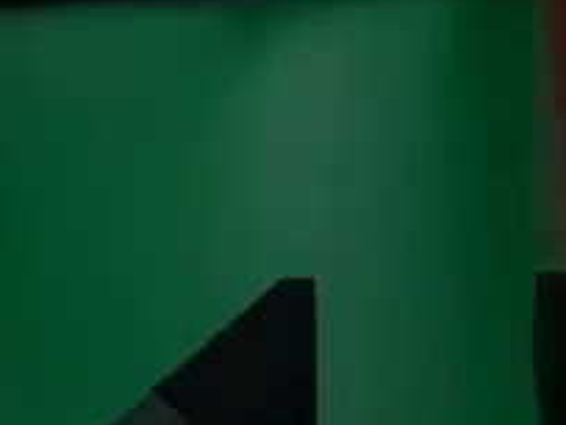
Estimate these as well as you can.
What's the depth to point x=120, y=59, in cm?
That's 48.8 cm.
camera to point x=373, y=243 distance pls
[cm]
That's 36.4 cm.
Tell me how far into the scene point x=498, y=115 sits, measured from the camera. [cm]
I'd say 41.7 cm.
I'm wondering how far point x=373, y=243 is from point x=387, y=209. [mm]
I'd say 21 mm.
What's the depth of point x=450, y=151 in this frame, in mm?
I'd say 402 mm.
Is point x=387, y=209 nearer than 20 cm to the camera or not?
no
